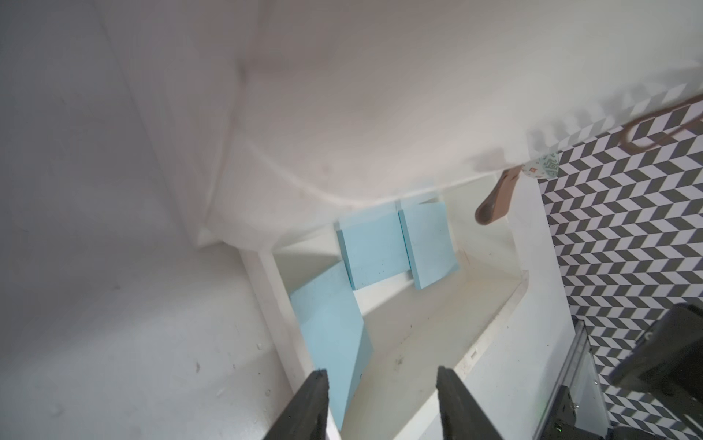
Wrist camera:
Not the pixel distance, the real one: how far is the point at (x=584, y=288) from the point at (x=143, y=258) in inches? Digits only.
31.4
Work out how far the point at (x=368, y=248) is from the camera's viewpoint. (in inches) Digits only.
8.7
Along the viewing direction, how far away is the point at (x=631, y=173) in inches? Digits only.
19.2
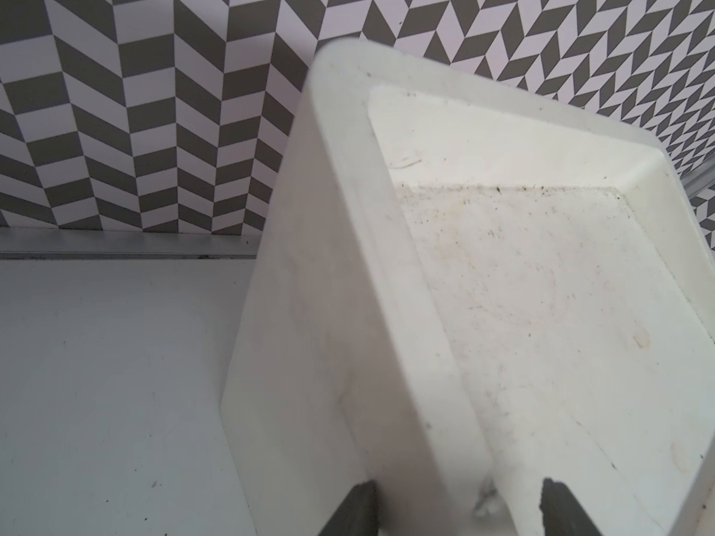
Not the pixel distance, the real one: how far is the point at (x=496, y=76) from the point at (x=424, y=146) in inches? Digits only.
9.4
Work out how far the point at (x=585, y=147) is from the camera's viewpoint. (in inches) Digits only.
6.7
Along the viewing direction, how far away is the point at (x=423, y=131) in inches? Digits only.
5.1
